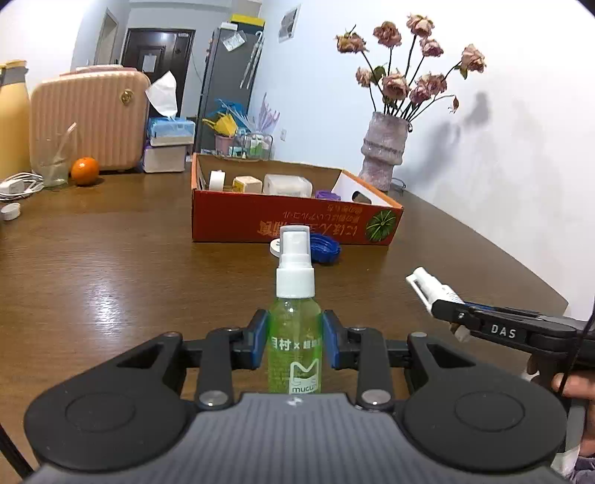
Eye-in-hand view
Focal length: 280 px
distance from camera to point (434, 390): 0.06 meters
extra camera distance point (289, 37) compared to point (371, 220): 1.44 meters
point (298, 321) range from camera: 0.13 meters
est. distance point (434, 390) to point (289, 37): 2.56 meters
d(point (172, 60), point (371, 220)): 4.75 meters
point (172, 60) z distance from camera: 3.42 meters
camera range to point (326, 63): 1.43 meters
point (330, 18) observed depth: 1.32 meters
